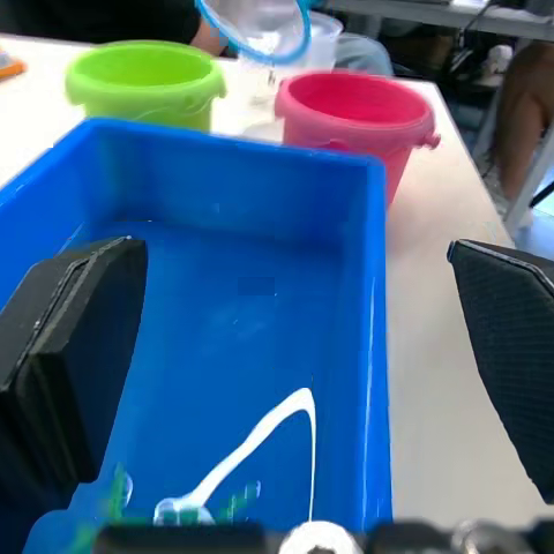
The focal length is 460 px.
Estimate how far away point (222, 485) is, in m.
0.199
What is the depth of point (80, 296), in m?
0.064
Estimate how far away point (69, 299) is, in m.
0.063
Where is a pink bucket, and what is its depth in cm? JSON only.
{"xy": [386, 127], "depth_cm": 31.3}
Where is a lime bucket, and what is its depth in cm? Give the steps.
Pixel: (102, 85)
Edge pixels: (68, 71), (225, 91)
Size in pixels = sqrt((225 - 68)**2 + (91 - 71)**2) = 158 px
Real size ~ 11.9 cm
Distance from the camera = focal length * real size / size in pixels = 460 * 11.9 / 158 = 34.6 cm
